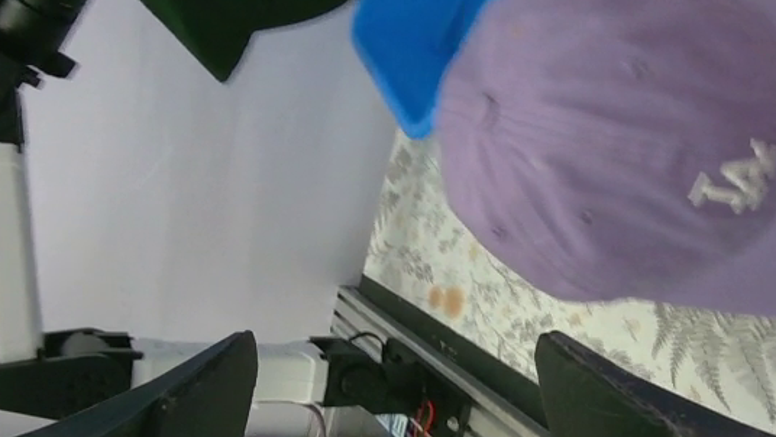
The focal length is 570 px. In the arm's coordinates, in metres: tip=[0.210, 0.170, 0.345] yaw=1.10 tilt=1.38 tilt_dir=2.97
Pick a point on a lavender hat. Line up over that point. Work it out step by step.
Lavender hat: at (647, 123)
Where the gripper would land: right of the image
Gap right in the image ≈ 0.006 m, after correcting for the viewing angle (in raw pixels, the point is left of the landing spot)
Gap up in the image ≈ 0.100 m
Image right, in the arm's axes = (cos(yaw), sin(yaw)) = (cos(1.10), sin(1.10)) = (0.454, 0.891)
Image up, in the arm's axes = (-sin(yaw), cos(yaw)) = (-0.891, 0.454)
Move = gap right × image right + gap up × image up = 0.006 × (0.454, 0.891) + 0.100 × (-0.891, 0.454) = (-0.086, 0.051) m
Goal = tip + move = (0.210, 0.170) + (-0.086, 0.051) = (0.124, 0.221) m
Distance to move = √((-0.086)² + 0.051²) = 0.100 m
Lined up already (within 0.02 m)? 0.100 ≥ 0.02, so no
